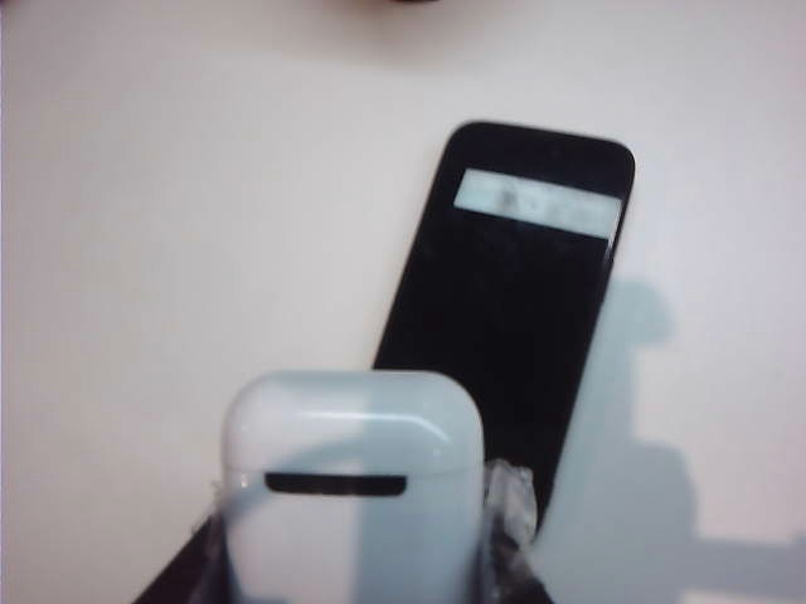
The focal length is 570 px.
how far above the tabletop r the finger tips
13.8 centimetres.
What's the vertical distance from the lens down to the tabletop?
23.4 centimetres.
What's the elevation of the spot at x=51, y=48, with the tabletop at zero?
0.0 centimetres.
